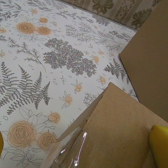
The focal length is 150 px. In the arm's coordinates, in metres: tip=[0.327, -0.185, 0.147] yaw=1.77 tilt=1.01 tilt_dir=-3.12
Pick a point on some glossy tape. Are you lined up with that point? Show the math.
Glossy tape: at (70, 154)
Going straight down, the gripper lands at: (74, 136)
Error right in the picture: about -0.006 m
Error up in the picture: about -0.012 m
Picture right, in the arm's axes = (cos(yaw), sin(yaw)) = (cos(1.77), sin(1.77)) = (-0.198, 0.980)
Picture up, in the arm's axes = (-sin(yaw), cos(yaw)) = (-0.980, -0.198)
Move = error right * picture right + error up * picture up = -0.006 * (-0.198, 0.980) + (-0.012) * (-0.980, -0.198) = (0.013, -0.004) m
Goal = tip + move = (0.327, -0.185) + (0.013, -0.004) = (0.340, -0.189) m
Distance to move = sqrt(0.013^2 + (-0.004)^2) = 0.014 m
Lined up (within 0.02 m)? 0.014 < 0.02, so yes
